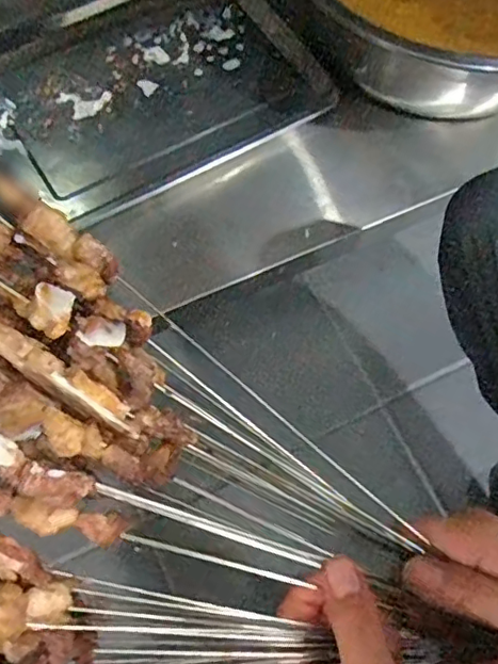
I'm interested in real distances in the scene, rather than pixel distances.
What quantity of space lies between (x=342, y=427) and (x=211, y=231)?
0.26 m

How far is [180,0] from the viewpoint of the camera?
78.0 centimetres

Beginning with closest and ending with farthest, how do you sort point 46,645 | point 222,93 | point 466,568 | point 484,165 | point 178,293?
point 46,645 → point 466,568 → point 178,293 → point 222,93 → point 484,165

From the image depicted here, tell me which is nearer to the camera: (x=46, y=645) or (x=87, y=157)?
(x=46, y=645)

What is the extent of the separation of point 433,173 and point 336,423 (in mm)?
358

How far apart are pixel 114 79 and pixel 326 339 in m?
0.40

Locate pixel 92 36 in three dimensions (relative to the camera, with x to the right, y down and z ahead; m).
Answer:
(-0.196, -0.369, 0.758)

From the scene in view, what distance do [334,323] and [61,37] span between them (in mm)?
493

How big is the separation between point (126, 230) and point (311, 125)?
0.24 m

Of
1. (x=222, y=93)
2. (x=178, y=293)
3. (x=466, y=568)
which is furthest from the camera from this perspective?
(x=222, y=93)

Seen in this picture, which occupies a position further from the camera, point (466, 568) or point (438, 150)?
point (438, 150)

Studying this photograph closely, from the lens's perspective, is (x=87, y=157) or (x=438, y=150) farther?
(x=438, y=150)

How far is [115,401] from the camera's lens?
261 mm

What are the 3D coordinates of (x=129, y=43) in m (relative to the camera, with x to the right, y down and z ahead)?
(-0.147, -0.354, 0.746)

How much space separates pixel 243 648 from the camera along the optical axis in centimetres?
27.6

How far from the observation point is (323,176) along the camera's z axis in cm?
69.3

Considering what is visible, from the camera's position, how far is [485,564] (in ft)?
0.95

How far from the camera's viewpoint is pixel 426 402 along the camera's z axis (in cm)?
72.5

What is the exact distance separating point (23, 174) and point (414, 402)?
509mm

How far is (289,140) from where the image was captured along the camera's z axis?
68.1cm

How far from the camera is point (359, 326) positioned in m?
0.76

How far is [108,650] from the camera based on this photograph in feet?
0.87

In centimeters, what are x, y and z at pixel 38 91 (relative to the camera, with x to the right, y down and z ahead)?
(-24.4, -27.9, 70.1)
